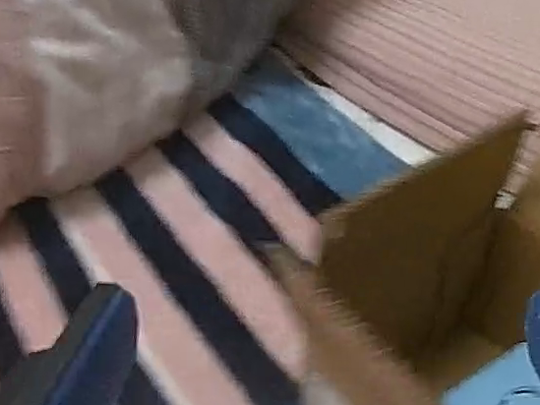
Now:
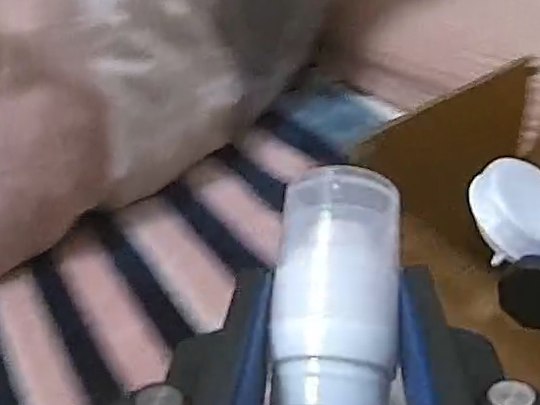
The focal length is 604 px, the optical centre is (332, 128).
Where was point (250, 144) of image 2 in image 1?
[199, 133]
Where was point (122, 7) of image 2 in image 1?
out of view
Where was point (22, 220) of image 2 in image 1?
out of view
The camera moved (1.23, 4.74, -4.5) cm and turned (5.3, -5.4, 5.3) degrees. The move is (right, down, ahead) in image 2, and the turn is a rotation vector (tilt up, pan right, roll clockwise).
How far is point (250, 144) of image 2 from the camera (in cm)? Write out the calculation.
Match in image 1: (199, 133)
Lens distortion: small
Without the rotation = (199, 133) rotated by (-5.3, 5.4, -5.3) degrees = (261, 198)
Parallax in y = 198 − 144 = 54 px
Pixels from centre = 198 − 128 = 70 px
Depth = (focal length × move down − pixels from centre × move ahead) / parallax = (604 × 4.74 − 70 × (-4.5)) / 54 = (2862.96 − (-315)) / 54 = 3177.96 / 54 = 58.9 cm
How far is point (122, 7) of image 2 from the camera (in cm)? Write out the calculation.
Match in image 1: out of view, so can't triangulate
Depth by eye ≈ 46.6 cm
